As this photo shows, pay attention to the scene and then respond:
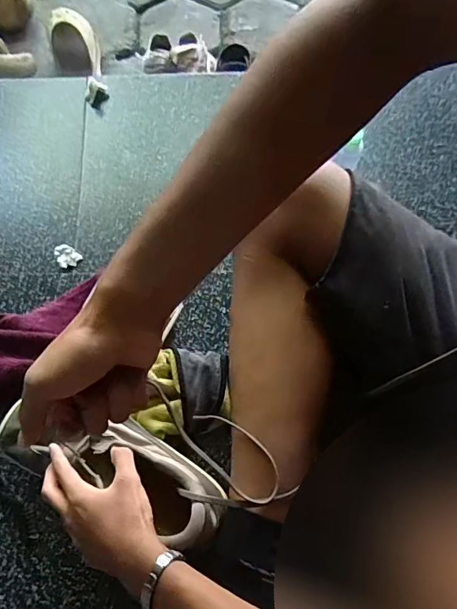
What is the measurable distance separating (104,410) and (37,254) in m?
0.567

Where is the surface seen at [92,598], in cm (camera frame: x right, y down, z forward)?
(-15.5, 33.6, 44.6)

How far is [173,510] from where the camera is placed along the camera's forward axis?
0.472m

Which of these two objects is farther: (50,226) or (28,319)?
(50,226)

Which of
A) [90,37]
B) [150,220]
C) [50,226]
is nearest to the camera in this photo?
[150,220]

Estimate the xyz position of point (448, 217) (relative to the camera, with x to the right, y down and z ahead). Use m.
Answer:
(0.379, -0.138, 0.866)

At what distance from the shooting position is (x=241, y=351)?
480mm

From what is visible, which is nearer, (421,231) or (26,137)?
(421,231)

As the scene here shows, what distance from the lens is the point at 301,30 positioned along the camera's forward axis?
30.5cm

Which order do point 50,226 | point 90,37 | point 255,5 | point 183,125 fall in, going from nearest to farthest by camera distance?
1. point 50,226
2. point 183,125
3. point 90,37
4. point 255,5

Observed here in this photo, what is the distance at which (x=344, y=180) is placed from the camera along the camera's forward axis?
1.650 ft

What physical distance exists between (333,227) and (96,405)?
0.279 metres

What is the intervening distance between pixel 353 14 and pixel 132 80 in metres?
0.759

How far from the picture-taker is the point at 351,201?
19.24 inches

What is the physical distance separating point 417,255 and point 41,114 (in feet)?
2.525

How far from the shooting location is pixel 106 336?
0.294 meters

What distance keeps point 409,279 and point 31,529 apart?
0.497 m

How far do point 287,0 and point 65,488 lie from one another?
1290 mm

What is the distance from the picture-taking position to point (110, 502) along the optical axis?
38.6 cm

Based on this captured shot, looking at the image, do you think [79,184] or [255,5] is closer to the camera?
[79,184]

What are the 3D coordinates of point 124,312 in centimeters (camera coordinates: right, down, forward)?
(-7.1, 0.8, 30.0)

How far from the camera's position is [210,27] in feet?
4.096

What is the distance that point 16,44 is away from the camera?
1.149 m
